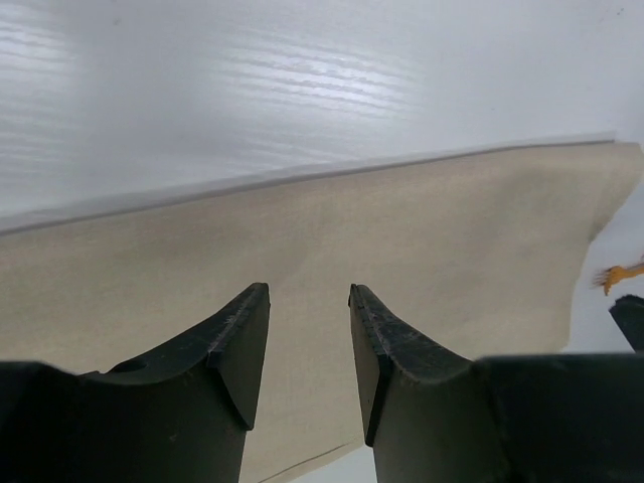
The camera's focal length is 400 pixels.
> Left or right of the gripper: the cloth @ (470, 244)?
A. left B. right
B
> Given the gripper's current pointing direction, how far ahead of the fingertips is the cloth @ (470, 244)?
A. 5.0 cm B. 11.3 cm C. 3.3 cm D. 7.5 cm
B
